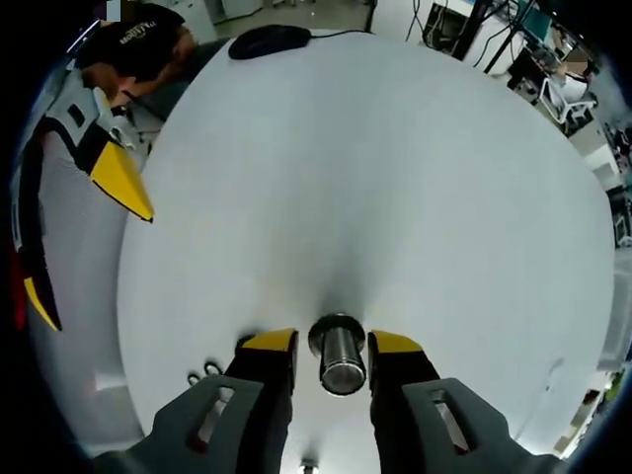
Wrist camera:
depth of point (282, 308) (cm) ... 14
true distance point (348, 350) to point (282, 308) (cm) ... 6
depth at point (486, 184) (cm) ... 15
